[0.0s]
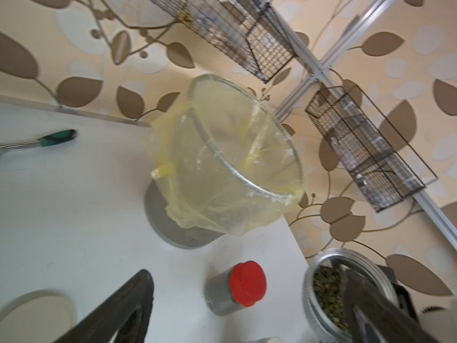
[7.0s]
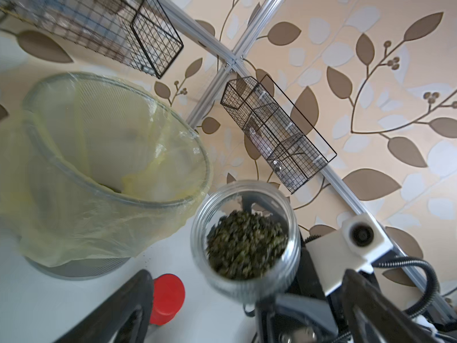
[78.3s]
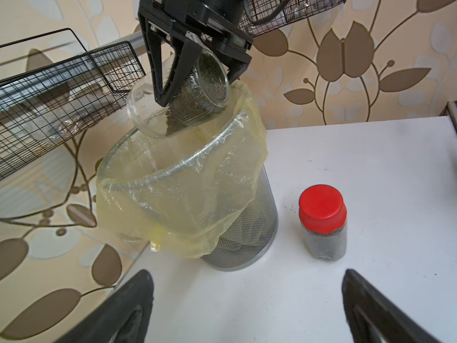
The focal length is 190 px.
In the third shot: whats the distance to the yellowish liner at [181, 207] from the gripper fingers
Approximately 15.4 centimeters.
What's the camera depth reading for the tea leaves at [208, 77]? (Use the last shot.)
Approximately 22.2 centimeters.
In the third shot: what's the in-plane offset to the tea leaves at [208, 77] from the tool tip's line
4.5 centimeters left / 7.9 centimeters up.
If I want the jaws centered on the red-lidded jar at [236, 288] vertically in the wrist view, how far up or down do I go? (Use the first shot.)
24.1 centimeters down.
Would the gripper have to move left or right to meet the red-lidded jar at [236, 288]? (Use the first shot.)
Left.
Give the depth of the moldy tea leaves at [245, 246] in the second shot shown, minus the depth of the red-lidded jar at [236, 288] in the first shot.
-18.6 centimeters.
